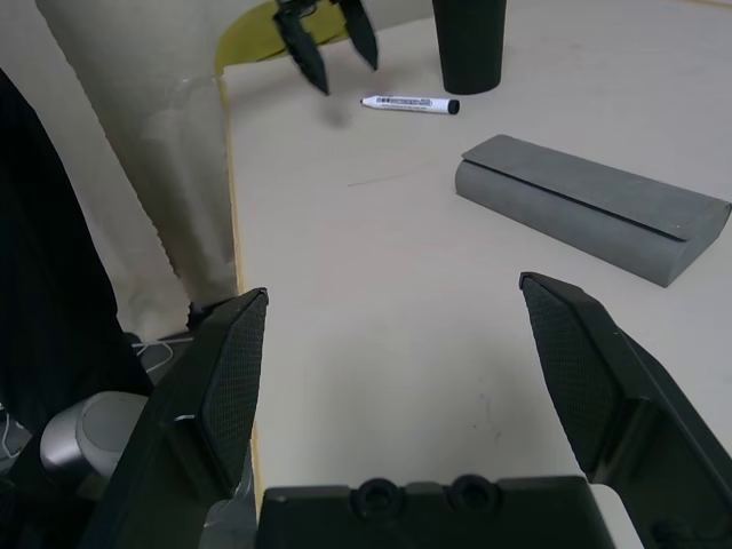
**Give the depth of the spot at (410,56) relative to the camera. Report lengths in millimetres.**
565

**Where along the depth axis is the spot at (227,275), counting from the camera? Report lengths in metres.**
1.327

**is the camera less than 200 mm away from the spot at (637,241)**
No

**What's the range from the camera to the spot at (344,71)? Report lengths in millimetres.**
563

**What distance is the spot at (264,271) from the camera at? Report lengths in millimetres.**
303

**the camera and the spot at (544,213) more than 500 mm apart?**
No

